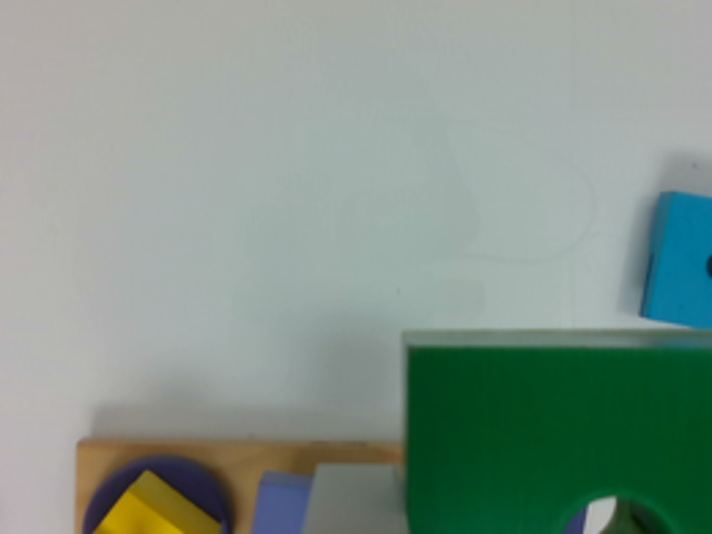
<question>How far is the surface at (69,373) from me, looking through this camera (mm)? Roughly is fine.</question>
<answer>It's 478 mm away.</answer>
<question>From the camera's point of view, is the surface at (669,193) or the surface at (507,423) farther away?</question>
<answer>The farther one is the surface at (669,193).</answer>
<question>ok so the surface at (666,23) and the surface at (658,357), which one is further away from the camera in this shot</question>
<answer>The surface at (666,23) is further away.</answer>
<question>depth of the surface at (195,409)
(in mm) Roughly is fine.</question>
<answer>Approximately 477 mm.</answer>
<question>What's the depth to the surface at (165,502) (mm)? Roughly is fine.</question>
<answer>Its depth is about 424 mm.</answer>
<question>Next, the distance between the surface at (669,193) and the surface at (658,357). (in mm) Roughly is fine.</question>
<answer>~373 mm</answer>
